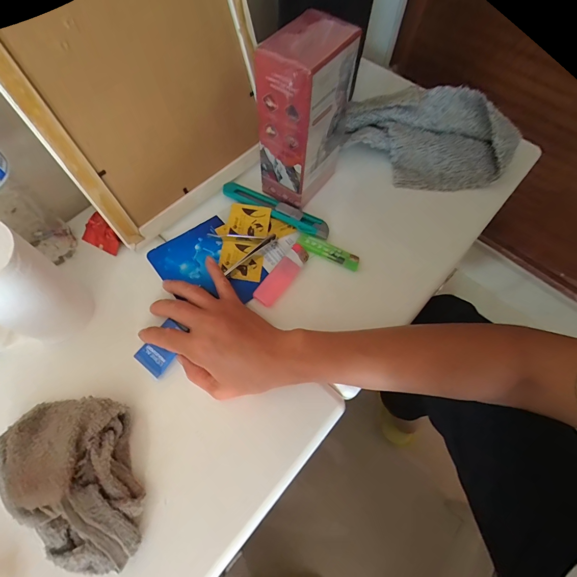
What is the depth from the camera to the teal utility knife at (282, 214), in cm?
41.3
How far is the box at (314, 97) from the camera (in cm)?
36.2
